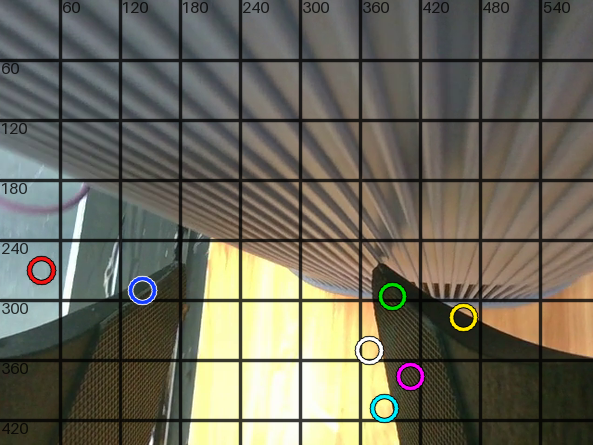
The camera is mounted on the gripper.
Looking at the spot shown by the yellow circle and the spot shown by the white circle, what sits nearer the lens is the spot shown by the yellow circle.
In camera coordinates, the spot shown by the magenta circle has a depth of 4.0 inches.
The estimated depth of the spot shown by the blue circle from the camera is 4.4 inches.
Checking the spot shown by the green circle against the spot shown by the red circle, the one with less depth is the spot shown by the green circle.
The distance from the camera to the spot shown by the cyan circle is 11.1 inches.
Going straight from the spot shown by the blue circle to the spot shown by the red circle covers 15.1 inches.
